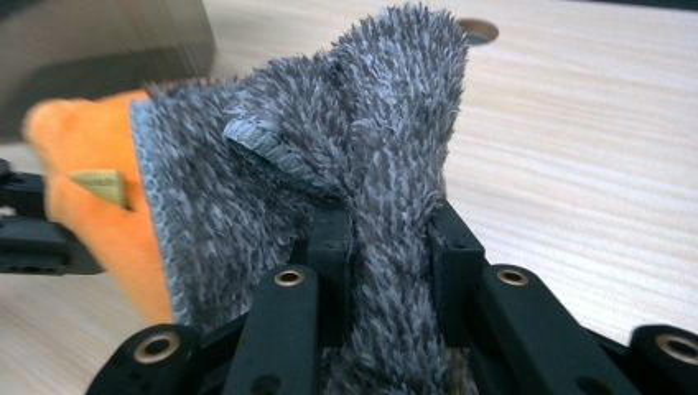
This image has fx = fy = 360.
Quick sanity check: the point at (507, 140) more than 60 centimetres out from the camera?
(A) Yes
(B) No
(B)
Could you estimate how far the point at (28, 292) is from the camera?
(A) 11.1 centimetres
(B) 20.8 centimetres
(B)
Is the point at (203, 17) in front of the point at (236, 158), as seen from the camera?
(A) Yes
(B) No
(B)
Identify whichever of the point at (162, 111) and the point at (623, 170) lies farther from the camera.
(A) the point at (623, 170)
(B) the point at (162, 111)
(A)
What is the distance between the point at (203, 17) and the point at (28, 292), measured point to point?
(A) 25.6 centimetres
(B) 45.9 centimetres
(C) 14.3 centimetres
(A)
how far apart the point at (623, 170) and the point at (489, 139)
(A) 4.7 centimetres
(B) 8.3 centimetres
(B)
Depth of the point at (489, 139) from the viewer?
(A) 50.5 centimetres
(B) 25.0 centimetres
(C) 12.4 centimetres
(D) 6.2 centimetres
(B)
